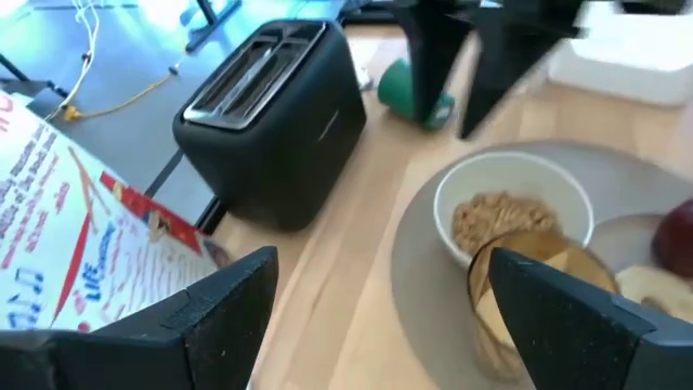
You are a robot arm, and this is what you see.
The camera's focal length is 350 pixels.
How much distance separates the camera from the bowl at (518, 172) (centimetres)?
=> approximately 40.2 centimetres
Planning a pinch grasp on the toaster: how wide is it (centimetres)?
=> approximately 25.2 centimetres
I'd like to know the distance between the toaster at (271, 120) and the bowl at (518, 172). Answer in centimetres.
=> approximately 28.2 centimetres
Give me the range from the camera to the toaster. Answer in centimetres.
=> approximately 35.6 centimetres
